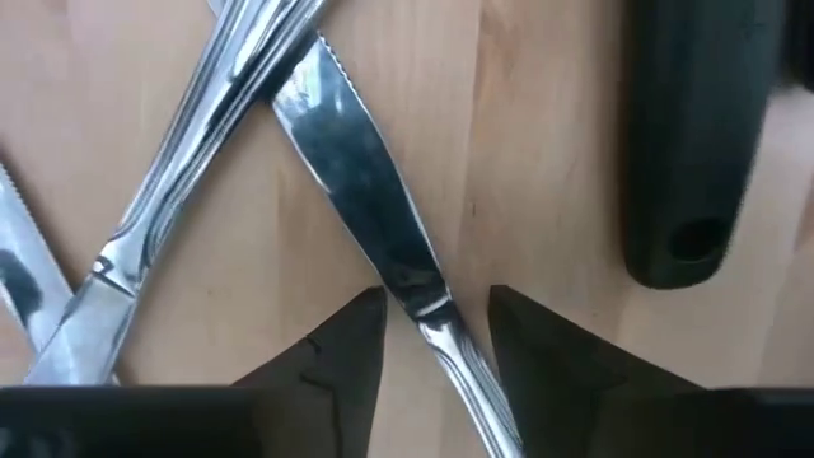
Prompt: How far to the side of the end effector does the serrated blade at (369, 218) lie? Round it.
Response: 0.02 m to the left

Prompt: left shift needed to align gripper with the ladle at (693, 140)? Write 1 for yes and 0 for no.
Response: 0

